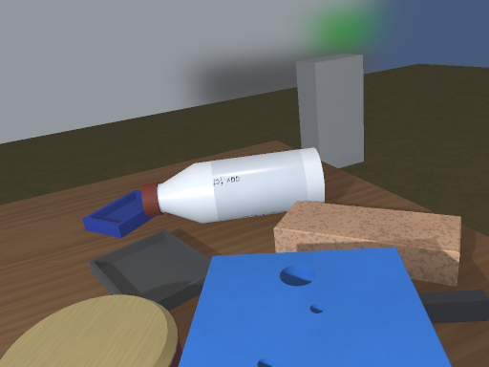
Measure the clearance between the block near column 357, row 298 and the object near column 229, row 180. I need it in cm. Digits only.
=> 13.6
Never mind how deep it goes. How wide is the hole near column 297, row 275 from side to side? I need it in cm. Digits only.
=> 1.6
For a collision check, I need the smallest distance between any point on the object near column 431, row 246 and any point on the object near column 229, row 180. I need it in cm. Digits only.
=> 1.0
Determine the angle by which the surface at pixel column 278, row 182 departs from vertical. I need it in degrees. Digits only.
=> 23
